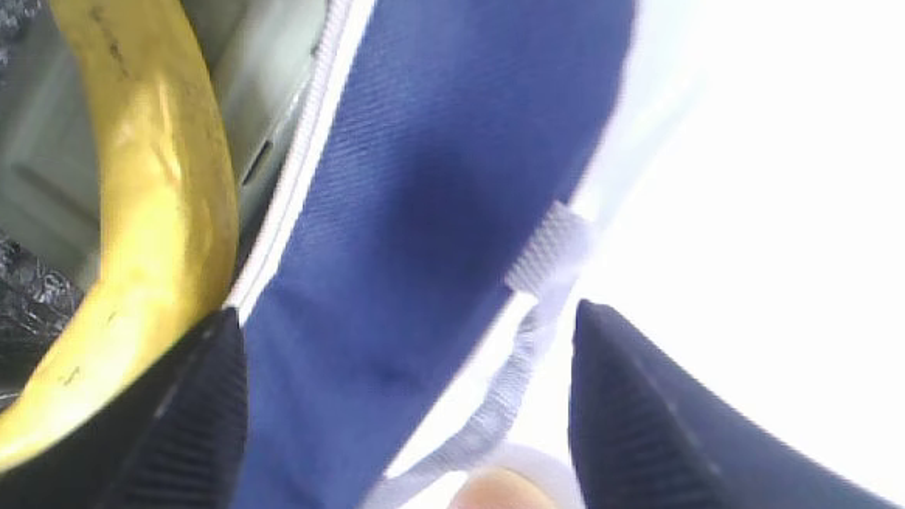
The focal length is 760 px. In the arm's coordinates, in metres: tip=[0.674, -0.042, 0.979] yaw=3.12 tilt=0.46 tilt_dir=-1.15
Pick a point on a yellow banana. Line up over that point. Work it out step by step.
Yellow banana: pixel (145, 168)
Spot straight below the gripper: (494, 259)
Offset right in the picture ≈ -0.095 m
Offset up in the picture ≈ 0.034 m
Picture right, in the arm's axes = (cos(yaw), sin(yaw)) = (cos(3.12), sin(3.12)) = (-1.000, 0.022)
Picture up, in the arm's axes = (-sin(yaw), cos(yaw)) = (-0.022, -1.000)
Move = offset right × picture right + offset up × picture up = -0.095 × (-1.000, 0.022) + 0.034 × (-0.022, -1.000) = (0.094, -0.036) m
New position = tip + move = (0.674, -0.042) + (0.094, -0.036) = (0.768, -0.078) m
Length of the move = √(0.094² + (-0.036)²) = 0.101 m
Lined up before the move (within 0.02 m)? 0.101 ≥ 0.02, so no
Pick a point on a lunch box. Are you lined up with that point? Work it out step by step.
Lunch box: pixel (232, 20)
Spot straight below the gripper: (494, 259)
Offset right in the picture ≈ -0.086 m
Offset up in the picture ≈ 0.086 m
Picture right, in the arm's axes = (cos(yaw), sin(yaw)) = (cos(3.12), sin(3.12)) = (-1.000, 0.022)
Picture up, in the arm's axes = (-sin(yaw), cos(yaw)) = (-0.022, -1.000)
Move = offset right × picture right + offset up × picture up = -0.086 × (-1.000, 0.022) + 0.086 × (-0.022, -1.000) = (0.084, -0.088) m
New position = tip + move = (0.674, -0.042) + (0.084, -0.088) = (0.758, -0.130) m
Length of the move = √(0.084² + (-0.088)²) = 0.122 m
Lined up (within 0.02 m)? 0.122 ≥ 0.02, so no
